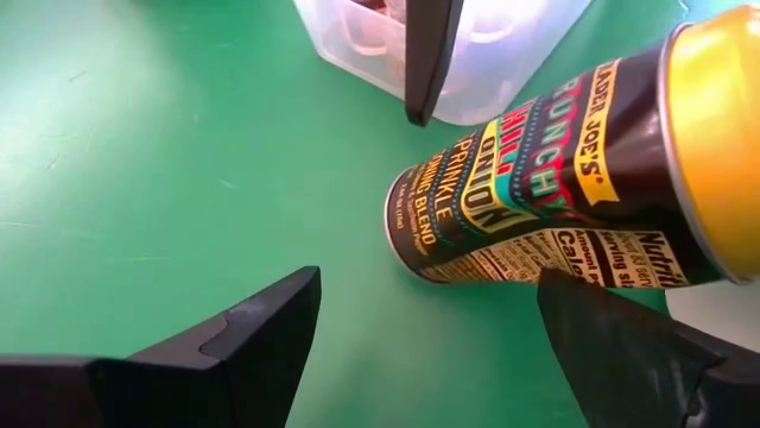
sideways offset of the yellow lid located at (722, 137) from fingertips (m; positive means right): 0.04
